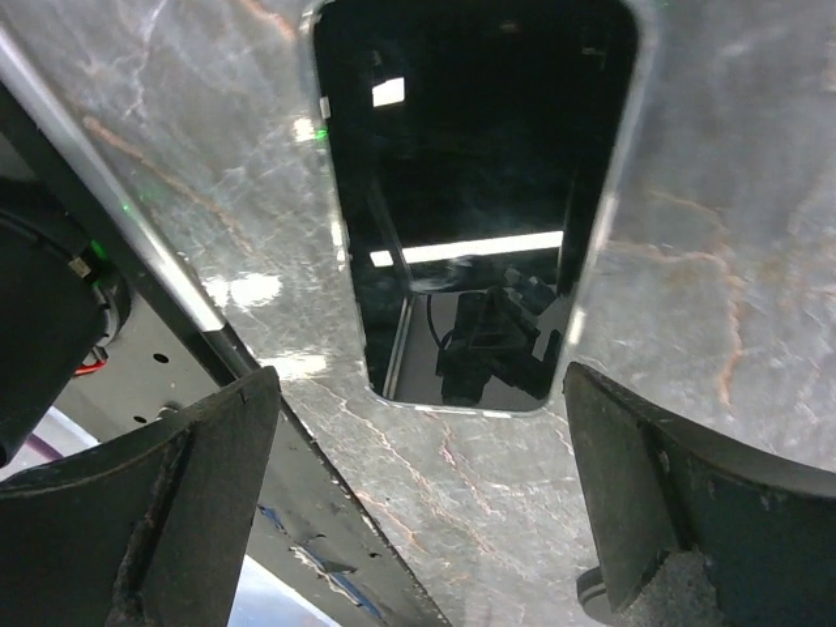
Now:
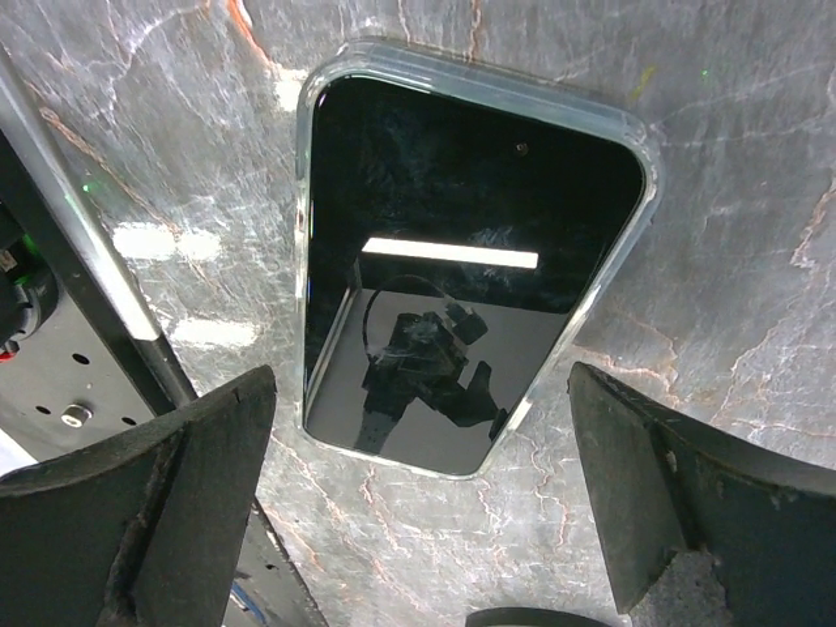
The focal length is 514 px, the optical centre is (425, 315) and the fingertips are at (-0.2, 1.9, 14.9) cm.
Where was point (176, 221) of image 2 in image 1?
[217, 200]
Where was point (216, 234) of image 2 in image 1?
[253, 204]
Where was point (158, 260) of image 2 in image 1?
[208, 244]
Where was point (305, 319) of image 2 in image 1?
[349, 275]
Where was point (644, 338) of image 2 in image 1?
[688, 217]
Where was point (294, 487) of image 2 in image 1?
[378, 462]
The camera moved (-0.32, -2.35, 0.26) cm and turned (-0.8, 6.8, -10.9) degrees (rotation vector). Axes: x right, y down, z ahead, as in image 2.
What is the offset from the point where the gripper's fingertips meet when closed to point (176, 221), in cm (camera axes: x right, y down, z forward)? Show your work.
In image 1: (217, 200)
Lens distortion: small
With the camera's turn undone = (217, 200) rotated by (0.8, -6.8, 10.9) degrees = (170, 140)
Disparity in y = 140 − 221 = -81 px
Pixels from centre = 140 − 315 = -175 px
Depth = (focal length × move down − pixels from centre × move ahead) / disparity = (514 × (-2.35) − (-175) × 0.26) / (-81) = (-1207.9 − (-45.5)) / (-81) = -1162.4 / (-81) = 14.4 cm
Right of the camera = (x − centre x) × depth / focal length = (176 − 425) × 14.4 / 514 = -7.0 cm
Down from the camera = (y − centre y) × depth / focal length = (221 − 315) × 14.4 / 514 = -2.6 cm
Offset = (right, down, depth) − fingertips = (-7.0, -2.6, 14.4) − (-0.2, 1.9, 14.9) = (-6.8, -4.5, -0.5) cm
Between the fingers? no
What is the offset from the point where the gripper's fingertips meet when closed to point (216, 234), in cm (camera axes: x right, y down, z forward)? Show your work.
In image 1: (253, 204)
Lens distortion: small
With the camera's turn undone = (253, 204) rotated by (0.8, -6.8, 10.9) degrees = (208, 153)
Disparity in y = 153 − 234 = -81 px
Pixels from centre = 153 − 315 = -162 px
Depth = (focal length × move down − pixels from centre × move ahead) / disparity = (514 × (-2.35) − (-162) × 0.26) / (-81) = (-1207.9 − (-42.12)) / (-81) = -1165.78 / (-81) = 14.4 cm
Right of the camera = (x − centre x) × depth / focal length = (216 − 425) × 14.4 / 514 = -5.9 cm
Down from the camera = (y − centre y) × depth / focal length = (234 − 315) × 14.4 / 514 = -2.3 cm
Offset = (right, down, depth) − fingertips = (-5.9, -2.3, 14.4) − (-0.2, 1.9, 14.9) = (-5.7, -4.2, -0.5) cm
Between the fingers? no
